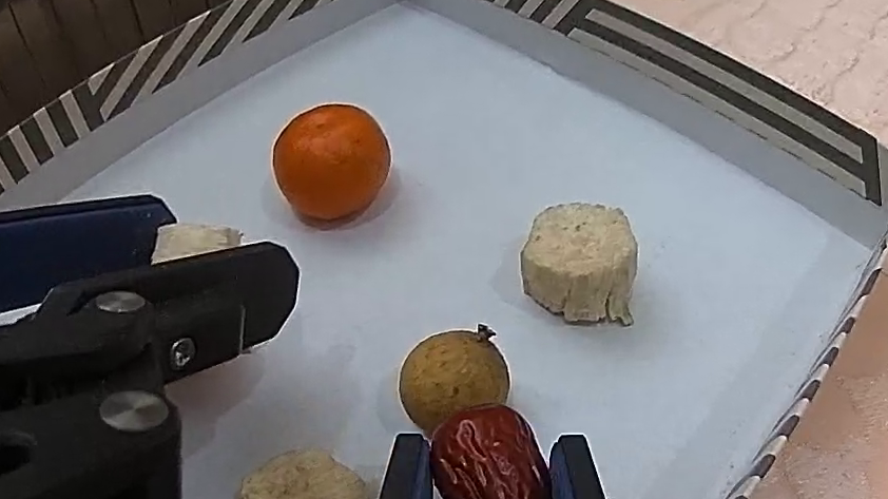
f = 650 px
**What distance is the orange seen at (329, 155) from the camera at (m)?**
About 0.168 m from the camera.

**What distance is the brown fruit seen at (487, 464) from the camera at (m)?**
About 0.112 m from the camera.

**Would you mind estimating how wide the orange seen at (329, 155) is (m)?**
It's about 0.032 m across.

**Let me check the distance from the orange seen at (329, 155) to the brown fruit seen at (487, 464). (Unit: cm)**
It's about 9.6 cm.

